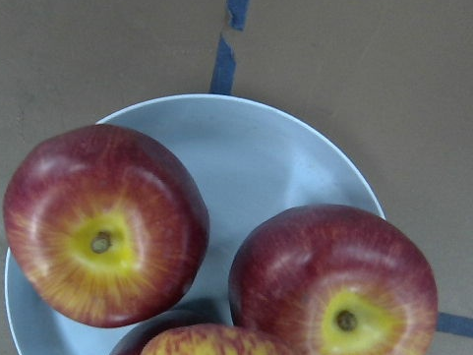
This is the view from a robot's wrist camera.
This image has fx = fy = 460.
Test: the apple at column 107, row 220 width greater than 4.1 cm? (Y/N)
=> Y
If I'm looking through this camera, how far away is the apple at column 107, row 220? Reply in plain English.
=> I'd say 15.9 cm.
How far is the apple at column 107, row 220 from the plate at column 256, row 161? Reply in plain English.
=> Straight line: 8.7 cm.
